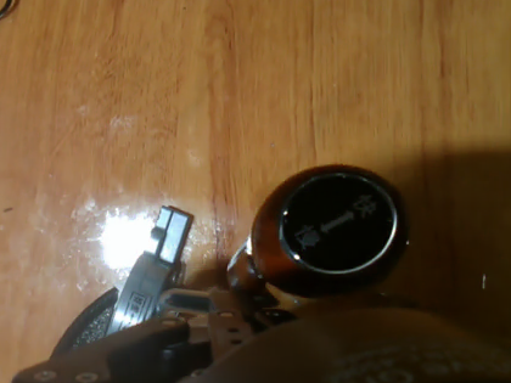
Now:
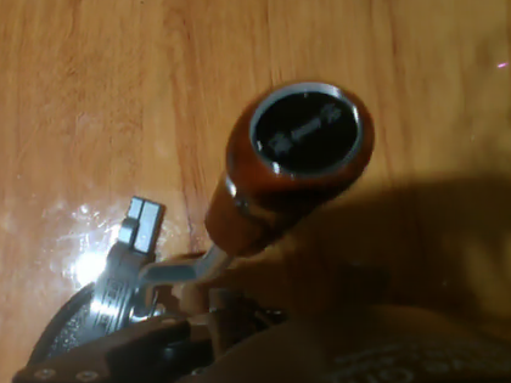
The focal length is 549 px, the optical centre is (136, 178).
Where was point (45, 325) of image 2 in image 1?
[68, 323]
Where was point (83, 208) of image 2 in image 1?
[112, 211]
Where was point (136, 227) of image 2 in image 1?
[163, 238]
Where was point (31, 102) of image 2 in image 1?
[67, 102]
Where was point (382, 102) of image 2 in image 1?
[425, 126]
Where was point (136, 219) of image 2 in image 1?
[164, 229]
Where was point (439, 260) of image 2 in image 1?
[470, 292]
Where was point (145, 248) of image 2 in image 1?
[171, 258]
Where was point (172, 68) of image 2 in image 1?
[210, 77]
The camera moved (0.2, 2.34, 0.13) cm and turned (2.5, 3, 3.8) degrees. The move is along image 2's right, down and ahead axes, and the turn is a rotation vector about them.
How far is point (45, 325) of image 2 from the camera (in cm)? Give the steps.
In image 1: (68, 323)
Lens distortion: small
Without the rotation = (68, 323) rotated by (-2.5, -3, -3.8) degrees = (48, 355)
Disparity in y = 355 - 325 = 30 px
Pixels from centre = 355 - 178 = 177 px
Depth = (focal length · move down - pixels from centre · move ahead) / disparity = (549 · 2.34 - 177 · 0.13) / 30 = (1284.66 - 23.01) / 30 = 1261.65 / 30 = 42.1 cm
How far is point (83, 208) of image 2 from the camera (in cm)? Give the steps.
In image 1: (112, 211)
Lens distortion: small
Without the rotation = (112, 211) rotated by (-2.5, -3, -3.8) degrees = (86, 238)
Disparity in y = 238 - 208 = 30 px
Pixels from centre = 238 - 178 = 60 px
Depth = (focal length · move down - pixels from centre · move ahead) / disparity = (549 · 2.34 - 60 · 0.13) / 30 = (1284.66 - 7.8) / 30 = 1276.86 / 30 = 42.6 cm
